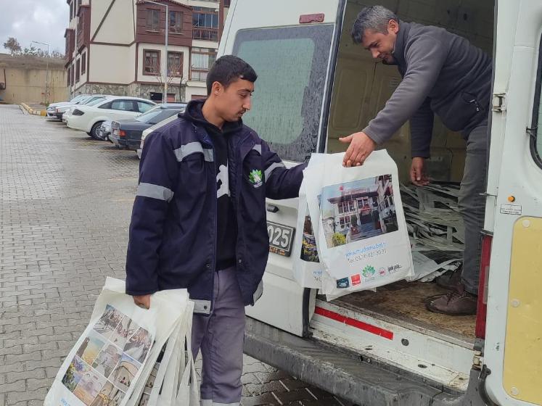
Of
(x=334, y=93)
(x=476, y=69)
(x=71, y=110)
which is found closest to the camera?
(x=476, y=69)

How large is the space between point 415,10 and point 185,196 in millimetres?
2915

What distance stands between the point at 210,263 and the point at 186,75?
4843 centimetres

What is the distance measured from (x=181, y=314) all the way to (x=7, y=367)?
247 centimetres

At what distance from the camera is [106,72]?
5315 cm

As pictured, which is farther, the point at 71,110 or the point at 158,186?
the point at 71,110

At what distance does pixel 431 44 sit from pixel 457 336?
5.05ft

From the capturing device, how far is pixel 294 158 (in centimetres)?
390

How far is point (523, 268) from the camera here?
2.47m

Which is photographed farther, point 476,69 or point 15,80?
point 15,80

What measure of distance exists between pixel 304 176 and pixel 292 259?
65 cm

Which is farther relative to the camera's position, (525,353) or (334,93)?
(334,93)

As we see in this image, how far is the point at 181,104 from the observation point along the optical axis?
20829mm

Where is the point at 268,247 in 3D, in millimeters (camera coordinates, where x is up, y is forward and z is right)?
(-231, 3304, -11)

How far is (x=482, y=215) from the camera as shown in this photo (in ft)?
11.2

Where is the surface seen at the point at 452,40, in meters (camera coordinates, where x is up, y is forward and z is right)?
(0.90, 3.50, 1.00)

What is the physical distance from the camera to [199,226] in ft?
9.69

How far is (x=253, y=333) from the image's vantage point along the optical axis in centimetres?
376

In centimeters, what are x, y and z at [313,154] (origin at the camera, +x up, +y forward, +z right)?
(26, 335, 23)

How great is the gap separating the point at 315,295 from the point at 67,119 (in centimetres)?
2466

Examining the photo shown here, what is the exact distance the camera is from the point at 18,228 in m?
9.33

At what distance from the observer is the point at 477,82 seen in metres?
3.61

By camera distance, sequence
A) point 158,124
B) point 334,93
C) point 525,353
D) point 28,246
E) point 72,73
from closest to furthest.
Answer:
point 525,353 → point 334,93 → point 28,246 → point 158,124 → point 72,73
